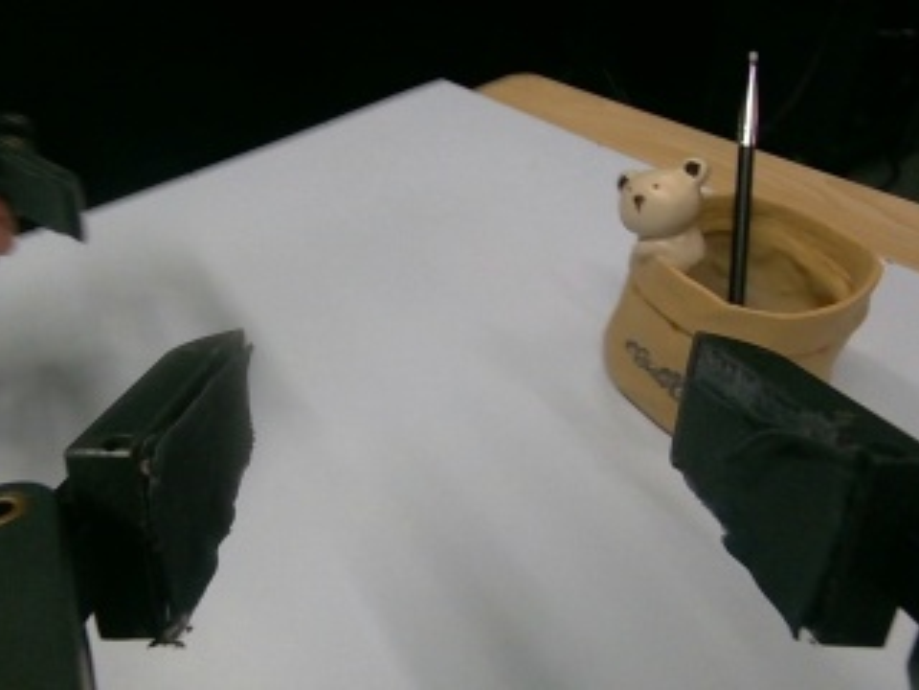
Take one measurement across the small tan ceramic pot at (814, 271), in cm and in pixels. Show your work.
Actual span ≈ 7.6 cm
Opposite edges: (642, 265), (829, 377)
Span in pixels = sqrt((829 - 642)^2 + (377 - 265)^2) = 218 px
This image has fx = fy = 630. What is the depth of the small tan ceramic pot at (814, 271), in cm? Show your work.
Depth = focal length * actual span / span in pixels = 630 * 7.6 / 218 = 22.0 cm
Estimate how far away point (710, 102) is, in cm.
149.6
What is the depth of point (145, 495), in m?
0.064
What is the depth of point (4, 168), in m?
0.232
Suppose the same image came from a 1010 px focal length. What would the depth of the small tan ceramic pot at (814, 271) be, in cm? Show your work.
Depth = focal length * actual span / span in pixels = 1010 * 7.6 / 218 = 35.2 cm
